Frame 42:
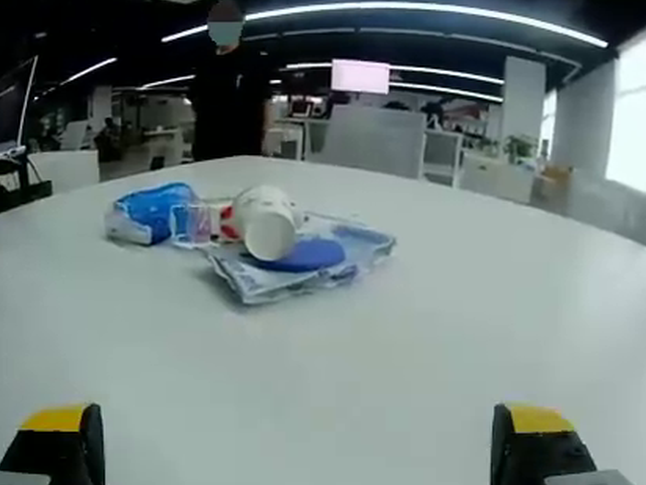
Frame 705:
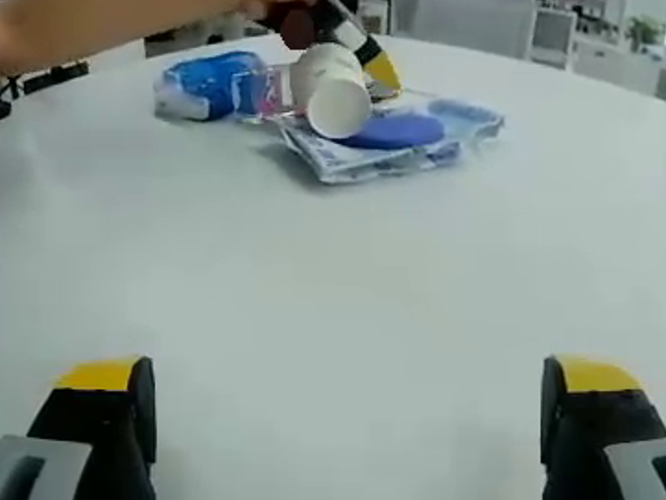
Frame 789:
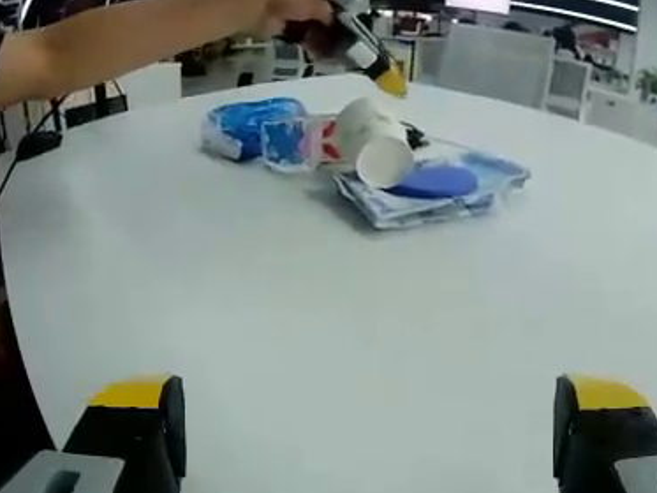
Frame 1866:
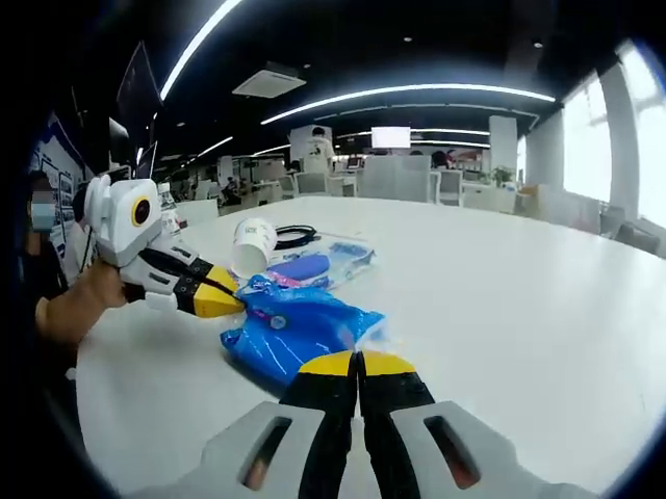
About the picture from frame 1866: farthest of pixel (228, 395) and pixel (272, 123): pixel (272, 123)
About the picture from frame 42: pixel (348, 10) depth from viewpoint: 410 cm
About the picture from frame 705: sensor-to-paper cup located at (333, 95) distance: 29 cm
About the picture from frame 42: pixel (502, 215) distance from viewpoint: 71 cm
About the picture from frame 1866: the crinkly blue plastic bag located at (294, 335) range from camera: 15 cm
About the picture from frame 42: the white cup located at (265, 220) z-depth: 32 cm
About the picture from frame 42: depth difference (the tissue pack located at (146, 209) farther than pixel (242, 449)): 26 cm
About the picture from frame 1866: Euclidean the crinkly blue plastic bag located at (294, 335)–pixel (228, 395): 8 cm
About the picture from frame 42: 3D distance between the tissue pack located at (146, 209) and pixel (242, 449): 37 cm
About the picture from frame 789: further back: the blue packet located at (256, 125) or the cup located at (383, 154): the blue packet
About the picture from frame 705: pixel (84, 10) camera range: 24 cm
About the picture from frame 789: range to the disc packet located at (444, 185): 34 cm
